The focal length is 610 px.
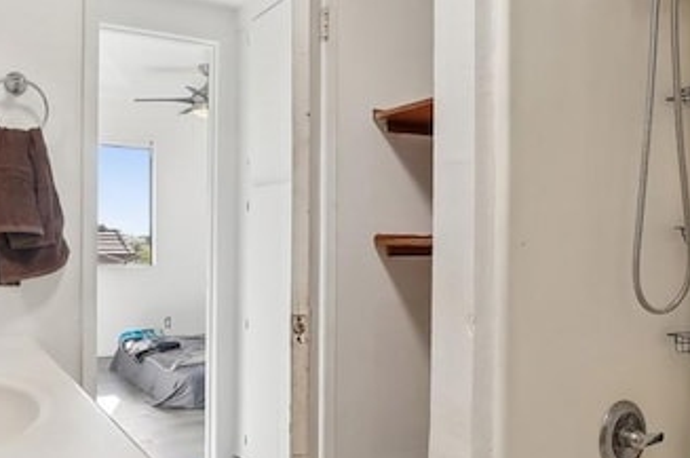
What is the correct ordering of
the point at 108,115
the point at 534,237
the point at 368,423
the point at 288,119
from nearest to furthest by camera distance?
the point at 534,237
the point at 368,423
the point at 288,119
the point at 108,115

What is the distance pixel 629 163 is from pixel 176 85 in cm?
379

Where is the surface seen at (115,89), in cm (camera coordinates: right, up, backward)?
(-185, 111, -474)

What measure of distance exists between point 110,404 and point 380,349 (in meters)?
2.60

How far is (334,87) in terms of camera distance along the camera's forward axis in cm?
199

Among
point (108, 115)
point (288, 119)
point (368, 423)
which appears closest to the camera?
point (368, 423)

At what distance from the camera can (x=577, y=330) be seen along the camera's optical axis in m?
1.46

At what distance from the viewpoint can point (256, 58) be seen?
9.20 feet

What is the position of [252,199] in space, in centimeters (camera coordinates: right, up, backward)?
(-44, 13, -279)

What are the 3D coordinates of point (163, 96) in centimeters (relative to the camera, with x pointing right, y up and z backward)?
(-151, 109, -494)

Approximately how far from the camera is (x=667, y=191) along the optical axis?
5.54 feet

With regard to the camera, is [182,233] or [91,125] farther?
[182,233]

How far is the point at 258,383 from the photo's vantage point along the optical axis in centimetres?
267

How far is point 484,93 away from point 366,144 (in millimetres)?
740

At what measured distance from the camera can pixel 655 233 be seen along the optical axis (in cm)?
164

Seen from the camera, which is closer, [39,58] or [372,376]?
[39,58]

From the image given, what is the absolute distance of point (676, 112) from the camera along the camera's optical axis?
161 cm

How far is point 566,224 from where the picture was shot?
144 cm

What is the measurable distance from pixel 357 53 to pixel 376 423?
3.97ft

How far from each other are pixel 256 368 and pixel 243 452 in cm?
45

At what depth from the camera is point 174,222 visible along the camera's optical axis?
5.46m

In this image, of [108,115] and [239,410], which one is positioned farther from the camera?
[108,115]

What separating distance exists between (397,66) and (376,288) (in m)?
0.75
